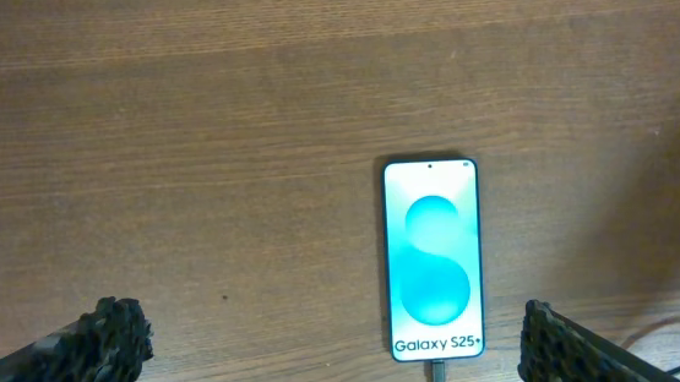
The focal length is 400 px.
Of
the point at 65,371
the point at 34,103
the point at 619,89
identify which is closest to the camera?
the point at 65,371

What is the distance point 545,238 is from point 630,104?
0.135 metres

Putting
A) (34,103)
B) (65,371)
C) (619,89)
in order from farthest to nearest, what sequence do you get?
(619,89) > (34,103) > (65,371)

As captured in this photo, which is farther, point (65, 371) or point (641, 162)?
point (641, 162)

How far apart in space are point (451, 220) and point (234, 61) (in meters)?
0.212

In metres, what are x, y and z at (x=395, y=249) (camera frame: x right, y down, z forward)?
(0.043, 0.045, 0.311)

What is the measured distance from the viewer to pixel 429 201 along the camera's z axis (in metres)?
0.311

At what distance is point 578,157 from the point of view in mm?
328

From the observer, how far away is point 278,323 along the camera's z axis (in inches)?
12.47

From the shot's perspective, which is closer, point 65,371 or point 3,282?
point 65,371

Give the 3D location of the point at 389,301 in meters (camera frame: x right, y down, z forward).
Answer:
(0.039, 0.087, 0.314)

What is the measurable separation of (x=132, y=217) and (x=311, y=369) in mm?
185

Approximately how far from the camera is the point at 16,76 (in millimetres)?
303

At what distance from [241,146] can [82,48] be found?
0.474ft

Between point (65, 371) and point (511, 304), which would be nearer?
point (65, 371)

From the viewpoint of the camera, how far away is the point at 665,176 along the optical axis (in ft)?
1.092

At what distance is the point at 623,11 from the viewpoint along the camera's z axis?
1.078ft

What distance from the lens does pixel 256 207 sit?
12.38 inches

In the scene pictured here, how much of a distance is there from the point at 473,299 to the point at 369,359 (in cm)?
9.6

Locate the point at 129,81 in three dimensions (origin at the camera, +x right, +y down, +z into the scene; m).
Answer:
(-0.164, -0.086, 0.308)

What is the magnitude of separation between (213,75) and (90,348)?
0.270m

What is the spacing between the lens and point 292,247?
316 millimetres

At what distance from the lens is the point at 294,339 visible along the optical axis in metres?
0.318
